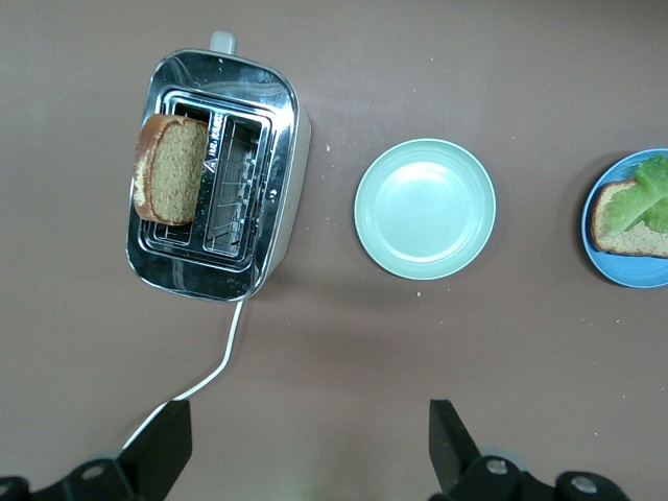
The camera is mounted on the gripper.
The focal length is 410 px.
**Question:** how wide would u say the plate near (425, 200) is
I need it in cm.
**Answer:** About 19.9 centimeters.

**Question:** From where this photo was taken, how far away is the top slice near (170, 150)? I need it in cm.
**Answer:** I'd say 37.2 centimeters.

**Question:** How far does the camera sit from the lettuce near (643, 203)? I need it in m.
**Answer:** Depth: 0.559 meters.

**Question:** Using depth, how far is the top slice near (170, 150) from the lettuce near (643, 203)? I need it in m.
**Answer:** 0.611 meters or so.

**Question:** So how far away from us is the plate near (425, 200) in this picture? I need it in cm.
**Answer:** Roughly 58.4 centimeters.

